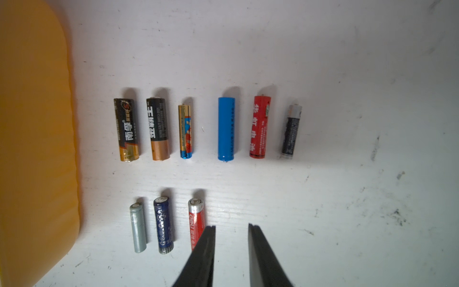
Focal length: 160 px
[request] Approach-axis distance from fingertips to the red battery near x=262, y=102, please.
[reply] It's 6.1 cm.
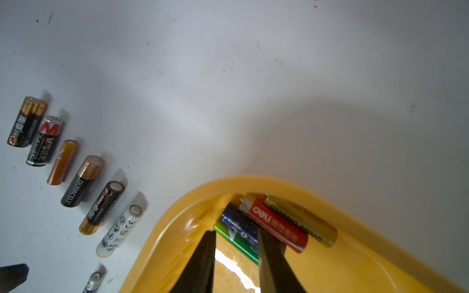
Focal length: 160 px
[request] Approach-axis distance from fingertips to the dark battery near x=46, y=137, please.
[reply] It's 7.5 cm.
